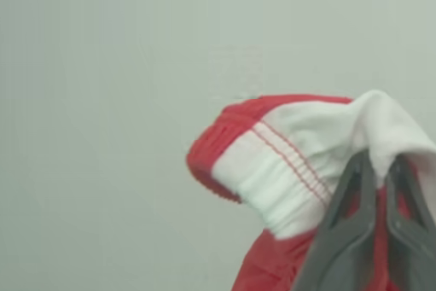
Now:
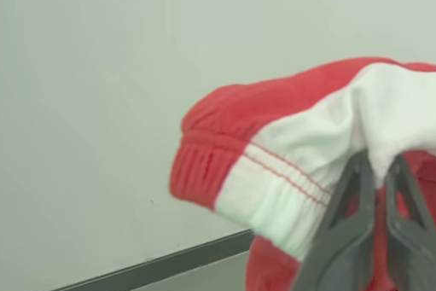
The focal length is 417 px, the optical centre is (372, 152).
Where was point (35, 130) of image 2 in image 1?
[111, 202]
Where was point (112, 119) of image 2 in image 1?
[181, 194]
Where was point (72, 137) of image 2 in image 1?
[142, 210]
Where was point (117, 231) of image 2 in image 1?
out of view
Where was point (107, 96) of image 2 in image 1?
[181, 171]
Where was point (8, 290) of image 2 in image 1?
out of view
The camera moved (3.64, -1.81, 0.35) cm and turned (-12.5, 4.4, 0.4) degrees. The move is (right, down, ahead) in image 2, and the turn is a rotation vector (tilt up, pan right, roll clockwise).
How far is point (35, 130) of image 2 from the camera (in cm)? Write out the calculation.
In image 1: (111, 202)
Lens distortion: too large to triangulate
Estimated depth ~ 45.9 cm
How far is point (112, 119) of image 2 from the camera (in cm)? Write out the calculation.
In image 1: (181, 194)
Lens distortion: too large to triangulate
Estimated depth ~ 49.8 cm
